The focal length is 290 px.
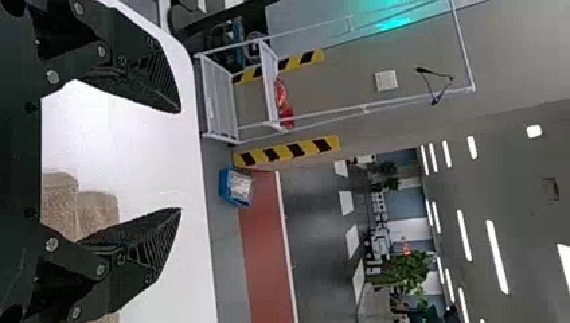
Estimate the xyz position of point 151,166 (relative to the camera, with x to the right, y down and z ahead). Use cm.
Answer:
(-16.3, 0.7, 35.4)

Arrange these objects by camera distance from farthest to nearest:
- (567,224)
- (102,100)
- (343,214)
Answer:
(343,214) → (567,224) → (102,100)

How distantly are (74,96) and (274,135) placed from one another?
1778 millimetres

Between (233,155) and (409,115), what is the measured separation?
1.247m

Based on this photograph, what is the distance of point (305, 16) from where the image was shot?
209.7cm

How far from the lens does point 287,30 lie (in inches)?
84.16

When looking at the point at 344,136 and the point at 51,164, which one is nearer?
the point at 51,164

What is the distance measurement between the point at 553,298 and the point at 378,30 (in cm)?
398.7

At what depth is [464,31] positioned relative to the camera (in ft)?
5.679

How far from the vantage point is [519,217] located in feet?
13.212

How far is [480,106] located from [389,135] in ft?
1.709

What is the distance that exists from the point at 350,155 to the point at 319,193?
232.8 cm

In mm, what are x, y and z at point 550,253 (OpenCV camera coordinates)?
(3107, 1094, 3377)

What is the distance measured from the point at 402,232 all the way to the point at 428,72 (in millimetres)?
13965

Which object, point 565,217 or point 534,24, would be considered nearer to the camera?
point 534,24

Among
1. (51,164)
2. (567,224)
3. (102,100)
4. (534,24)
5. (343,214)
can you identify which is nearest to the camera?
(51,164)

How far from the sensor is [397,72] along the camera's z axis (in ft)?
6.062

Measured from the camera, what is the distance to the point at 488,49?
1.671 meters

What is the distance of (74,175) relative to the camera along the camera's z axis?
267 mm

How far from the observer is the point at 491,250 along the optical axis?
18.194 ft

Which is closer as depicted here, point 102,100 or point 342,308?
point 102,100

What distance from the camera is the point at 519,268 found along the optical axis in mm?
4336

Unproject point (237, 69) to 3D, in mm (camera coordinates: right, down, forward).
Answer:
(-373, -709, 2268)
